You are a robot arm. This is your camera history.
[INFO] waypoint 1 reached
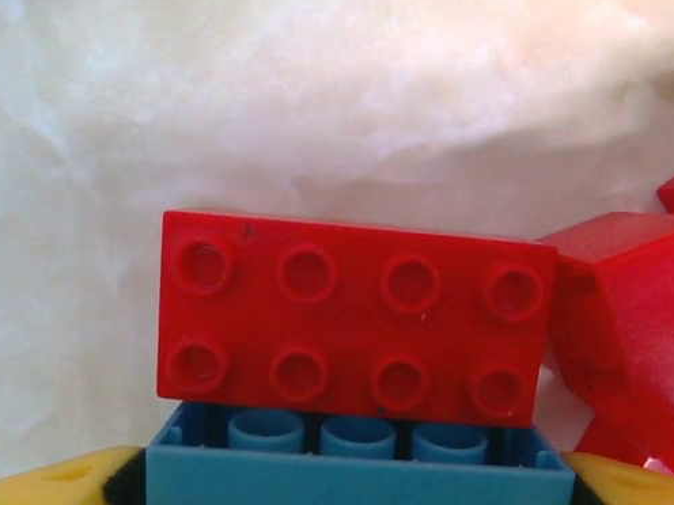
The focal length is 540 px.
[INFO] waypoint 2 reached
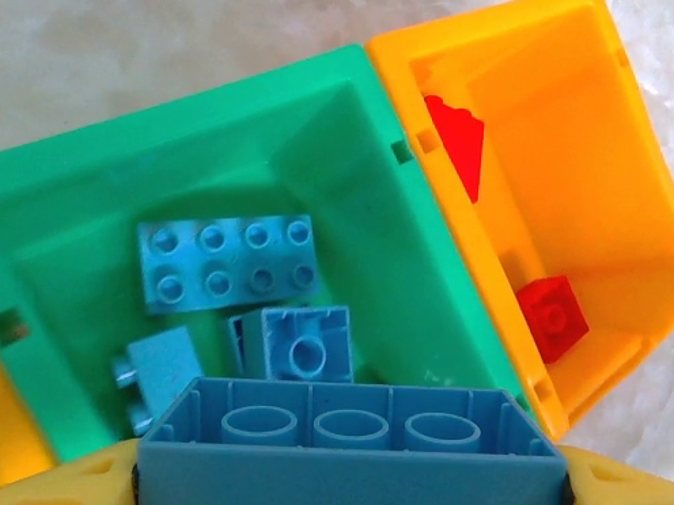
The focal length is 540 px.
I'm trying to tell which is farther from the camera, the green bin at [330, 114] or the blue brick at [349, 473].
The green bin.
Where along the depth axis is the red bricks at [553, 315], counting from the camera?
0.256 meters.
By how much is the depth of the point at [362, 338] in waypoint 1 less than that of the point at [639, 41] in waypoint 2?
0.273 meters.
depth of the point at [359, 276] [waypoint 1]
0.084 meters.
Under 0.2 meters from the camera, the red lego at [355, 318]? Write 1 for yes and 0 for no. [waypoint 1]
1
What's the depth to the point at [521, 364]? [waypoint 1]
0.085 meters.
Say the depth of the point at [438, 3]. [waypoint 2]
0.283 meters.
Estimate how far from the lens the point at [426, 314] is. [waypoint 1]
0.084 meters.
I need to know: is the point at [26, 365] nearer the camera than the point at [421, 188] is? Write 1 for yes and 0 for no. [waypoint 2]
1
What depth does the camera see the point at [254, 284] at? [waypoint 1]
0.085 meters.
